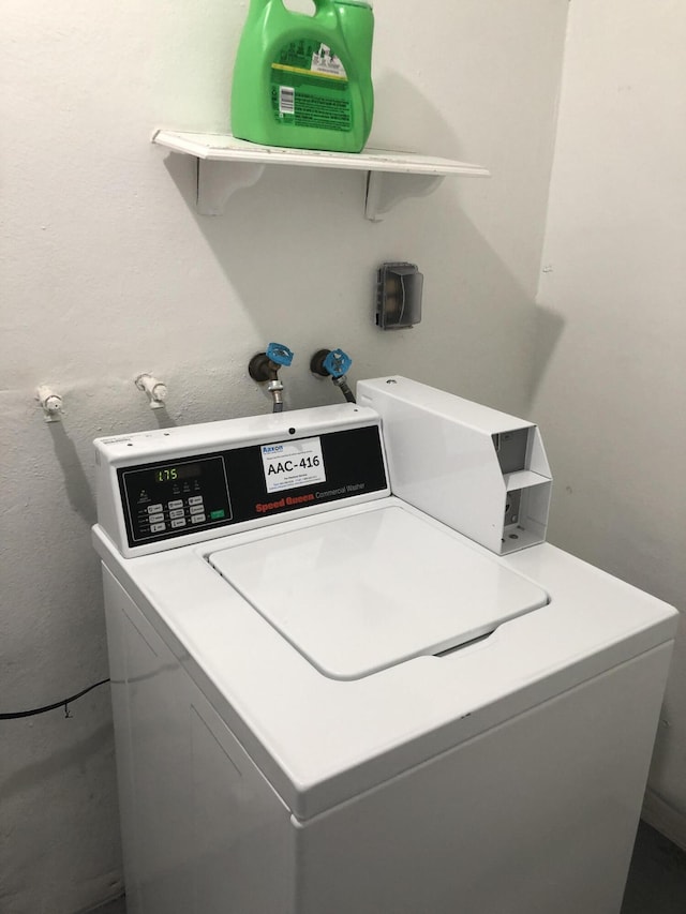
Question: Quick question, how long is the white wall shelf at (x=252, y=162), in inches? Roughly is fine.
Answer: around 22in

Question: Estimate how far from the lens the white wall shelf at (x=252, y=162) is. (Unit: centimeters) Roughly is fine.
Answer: around 162cm

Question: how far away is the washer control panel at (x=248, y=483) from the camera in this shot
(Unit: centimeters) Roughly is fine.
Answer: around 173cm

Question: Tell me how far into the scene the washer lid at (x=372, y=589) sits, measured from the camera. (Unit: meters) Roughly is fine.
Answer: around 1.55m

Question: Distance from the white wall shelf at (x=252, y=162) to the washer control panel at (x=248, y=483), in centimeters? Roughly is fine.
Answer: around 52cm

